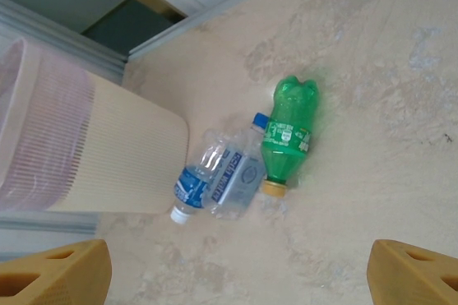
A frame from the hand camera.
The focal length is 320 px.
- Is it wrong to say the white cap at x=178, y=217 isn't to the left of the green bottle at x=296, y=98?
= yes
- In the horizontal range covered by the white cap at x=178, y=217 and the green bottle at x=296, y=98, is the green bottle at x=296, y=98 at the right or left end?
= right
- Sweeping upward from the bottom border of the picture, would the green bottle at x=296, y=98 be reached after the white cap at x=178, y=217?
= yes
